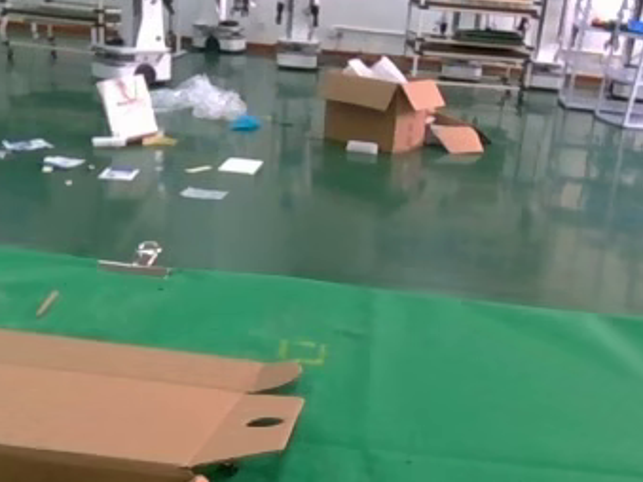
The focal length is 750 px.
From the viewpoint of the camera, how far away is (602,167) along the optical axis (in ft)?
13.932

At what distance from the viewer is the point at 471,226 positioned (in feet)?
10.867

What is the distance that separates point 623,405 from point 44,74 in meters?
5.277

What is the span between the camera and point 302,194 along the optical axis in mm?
3521

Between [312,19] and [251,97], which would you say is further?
[312,19]

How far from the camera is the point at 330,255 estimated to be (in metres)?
2.888

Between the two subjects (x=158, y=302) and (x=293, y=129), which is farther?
(x=293, y=129)

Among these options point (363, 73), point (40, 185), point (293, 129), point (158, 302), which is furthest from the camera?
point (293, 129)

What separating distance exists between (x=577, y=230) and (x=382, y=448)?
309.8 centimetres

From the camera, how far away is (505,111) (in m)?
5.379

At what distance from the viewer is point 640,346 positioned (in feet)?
2.193

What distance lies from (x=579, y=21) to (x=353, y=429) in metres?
5.644

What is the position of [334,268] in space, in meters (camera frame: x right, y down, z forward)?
(0.051, 0.105, 2.779)

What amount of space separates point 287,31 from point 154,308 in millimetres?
5629

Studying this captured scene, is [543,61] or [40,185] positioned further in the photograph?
[543,61]

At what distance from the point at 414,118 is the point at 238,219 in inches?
58.84

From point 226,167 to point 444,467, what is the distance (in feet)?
11.016

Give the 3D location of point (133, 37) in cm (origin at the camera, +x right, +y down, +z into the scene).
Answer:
(-129.1, -139.9, 528.9)

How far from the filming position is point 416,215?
11.097 ft

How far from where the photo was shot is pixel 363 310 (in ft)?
2.318

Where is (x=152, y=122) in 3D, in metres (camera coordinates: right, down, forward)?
(-0.915, -0.639, 4.141)

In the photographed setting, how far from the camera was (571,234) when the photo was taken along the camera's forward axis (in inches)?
131.61

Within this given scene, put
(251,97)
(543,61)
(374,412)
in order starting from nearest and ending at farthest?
(374,412), (251,97), (543,61)
